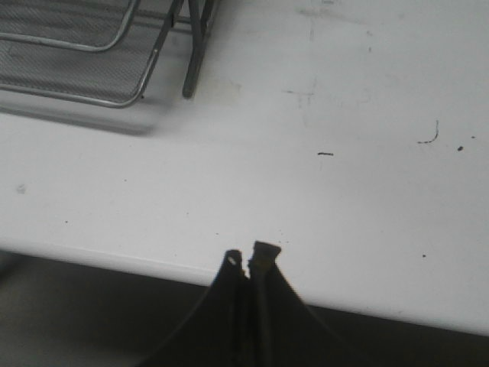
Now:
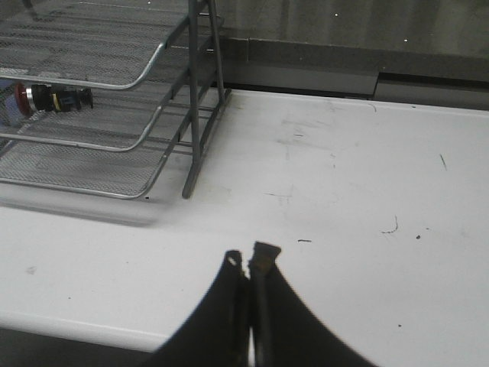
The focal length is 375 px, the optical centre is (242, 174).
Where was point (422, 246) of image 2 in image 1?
[464, 160]
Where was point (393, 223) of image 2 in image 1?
[433, 130]
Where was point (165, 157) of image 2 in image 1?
[156, 51]
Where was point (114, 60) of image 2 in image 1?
out of view
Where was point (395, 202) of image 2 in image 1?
[439, 101]
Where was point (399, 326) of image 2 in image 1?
[424, 256]
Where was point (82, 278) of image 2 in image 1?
[78, 199]
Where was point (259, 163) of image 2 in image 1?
[276, 46]
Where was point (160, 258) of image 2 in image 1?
[161, 175]
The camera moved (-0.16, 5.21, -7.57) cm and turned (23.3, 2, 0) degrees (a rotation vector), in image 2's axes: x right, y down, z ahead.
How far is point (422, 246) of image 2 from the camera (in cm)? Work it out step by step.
Match in image 1: (464, 160)
Lens distortion: small
Without the rotation = (464, 160) rotated by (-23.3, -2, 0) degrees = (461, 318)
Shift in y = 318 − 246 = 72 px
Pixels from centre = 318 − 174 = 144 px
Depth = (focal length × move down − pixels from centre × move ahead) ÷ shift = (375 × 5.21 − 144 × (-7.57)) ÷ 72 = (1953.75 − (-1090.08)) ÷ 72 = 3043.83 ÷ 72 = 42.3 cm
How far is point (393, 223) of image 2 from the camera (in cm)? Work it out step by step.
Match in image 1: (433, 130)
Lens distortion: small
Without the rotation = (433, 130) rotated by (-23.3, -2, 0) degrees = (423, 285)
Shift in y = 285 − 223 = 62 px
Pixels from centre = 285 − 174 = 111 px
Depth = (focal length × move down − pixels from centre × move ahead) ÷ shift = (375 × 5.21 − 111 × (-7.57)) ÷ 62 = (1953.75 − (-840.27)) ÷ 62 = 2794.02 ÷ 62 = 45.1 cm
